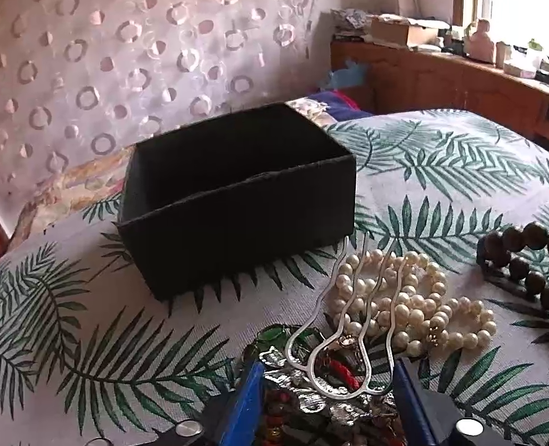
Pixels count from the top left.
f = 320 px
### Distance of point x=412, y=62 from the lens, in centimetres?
Around 143.7 centimetres.

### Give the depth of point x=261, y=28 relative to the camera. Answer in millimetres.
Around 1791 millimetres.

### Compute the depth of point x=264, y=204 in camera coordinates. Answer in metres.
Around 0.163 metres.

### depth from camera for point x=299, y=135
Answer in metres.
Around 0.236 metres.

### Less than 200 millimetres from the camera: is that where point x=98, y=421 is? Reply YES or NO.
YES.

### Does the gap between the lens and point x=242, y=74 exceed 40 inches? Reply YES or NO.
YES.

